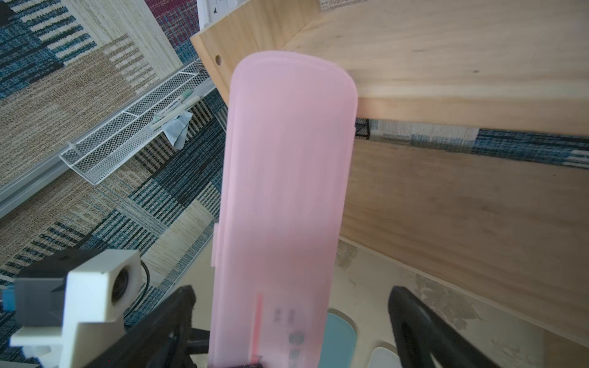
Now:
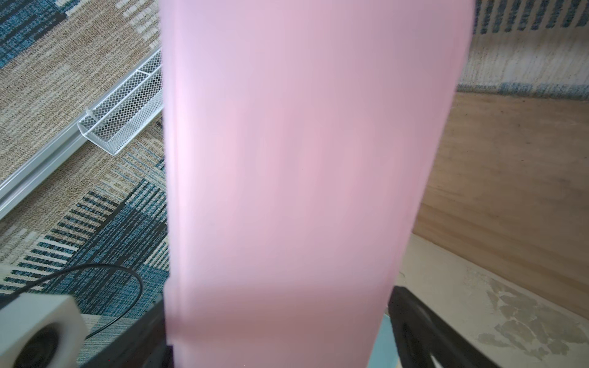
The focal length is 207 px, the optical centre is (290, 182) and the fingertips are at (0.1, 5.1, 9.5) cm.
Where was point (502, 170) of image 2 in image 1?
[402, 194]
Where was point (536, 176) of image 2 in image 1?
[420, 196]
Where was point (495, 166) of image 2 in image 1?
[398, 190]
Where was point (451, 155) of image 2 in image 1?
[372, 184]
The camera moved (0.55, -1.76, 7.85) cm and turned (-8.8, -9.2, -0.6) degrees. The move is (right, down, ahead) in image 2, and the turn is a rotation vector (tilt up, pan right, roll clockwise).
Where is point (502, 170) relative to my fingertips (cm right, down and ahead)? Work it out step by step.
In image 1: (402, 194)
Lens distortion: small
Without the rotation = (402, 194) rotated by (8.8, 9.2, 0.6) degrees = (450, 163)
Shift in x = 450 - 502 = -52 px
Pixels from centre = 450 - 290 = 160 px
Depth = (focal length * move right - pixels from centre * move ahead) / shift = (207 * 0.55 - 160 * 7.85) / (-52) = (113.85 - 1256) / (-52) = -1142.15 / (-52) = 22.0 cm
Right of the camera ~ 22.6 cm
Down from the camera ~ -1.1 cm
From the fingertips = (right, down, depth) - fingertips = (22.6, -1.1, 22.0) - (0.1, 5.1, 9.5) = (22.5, -6.2, 12.5) cm
Would the fingertips close on that exact spot? no
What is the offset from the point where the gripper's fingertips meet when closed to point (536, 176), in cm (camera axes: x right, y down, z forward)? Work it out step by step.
In image 1: (420, 196)
Lens distortion: small
Without the rotation = (420, 196) rotated by (8.8, 9.2, 0.6) degrees = (472, 166)
Shift in x = 472 - 536 = -64 px
Pixels from centre = 472 - 290 = 182 px
Depth = (focal length * move right - pixels from centre * move ahead) / shift = (207 * 0.55 - 182 * 7.85) / (-64) = (113.85 - 1428.7) / (-64) = -1314.85 / (-64) = 20.5 cm
Right of the camera = (x - centre x) * depth / focal length = (536 - 290) * 20.5 / 207 = 24.4 cm
Down from the camera = (y - centre y) * depth / focal length = (176 - 182) * 20.5 / 207 = -0.6 cm
From the fingertips = (right, down, depth) - fingertips = (24.4, -0.6, 20.5) - (0.1, 5.1, 9.5) = (24.3, -5.7, 11.0) cm
Would the fingertips close on that exact spot? no
